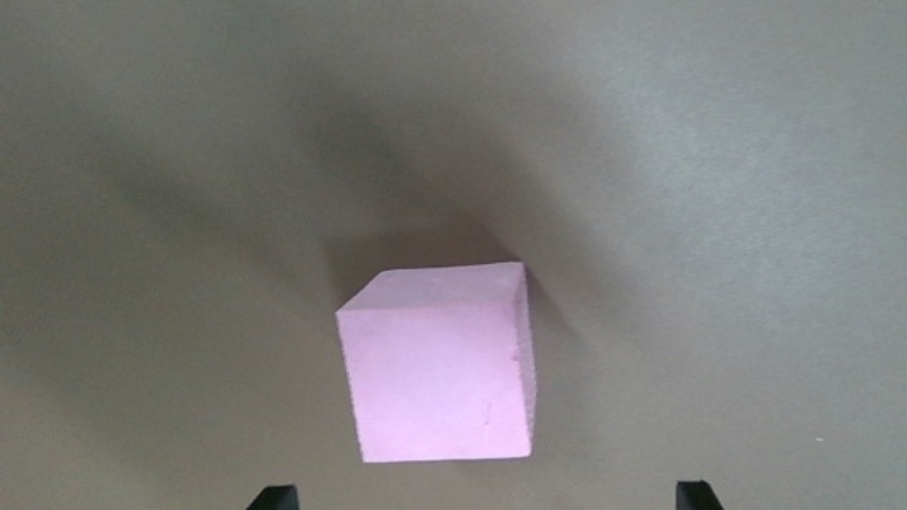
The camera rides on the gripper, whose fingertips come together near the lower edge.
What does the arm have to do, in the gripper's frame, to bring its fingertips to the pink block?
Left 2.1 cm, up 2.5 cm and forward 6.3 cm.
